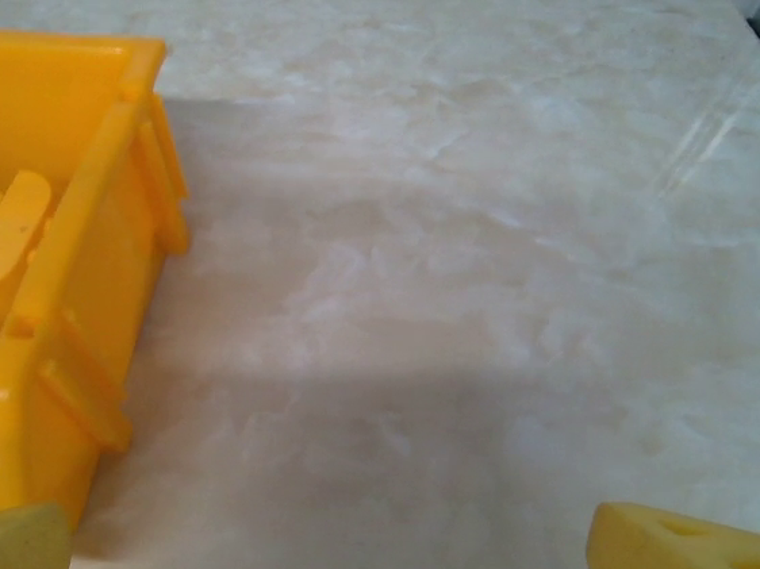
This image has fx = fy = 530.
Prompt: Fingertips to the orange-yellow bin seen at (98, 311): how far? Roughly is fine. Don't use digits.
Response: eleven centimetres

